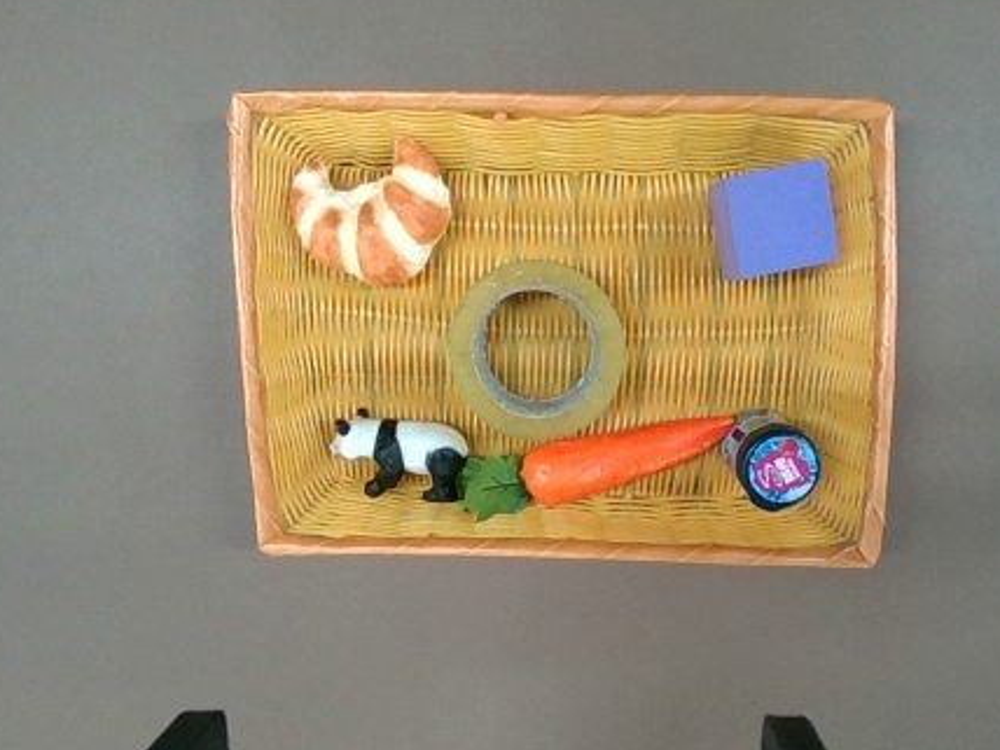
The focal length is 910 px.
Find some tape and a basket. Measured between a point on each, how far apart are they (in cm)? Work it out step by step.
Tape: at (522, 417), depth ≈ 58.3 cm
Basket: at (587, 183), depth ≈ 59.7 cm
Offset across the image ≈ 16.0 cm
Depth offset = 59.7 - 58.3 = 1.4 cm
Straight-line distance = √(offset across the image² + depth offset²) = √(16.0² + 1.4²) = 16.1 cm
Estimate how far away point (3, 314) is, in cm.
61.9
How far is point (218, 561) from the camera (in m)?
0.641
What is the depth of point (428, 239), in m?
0.567
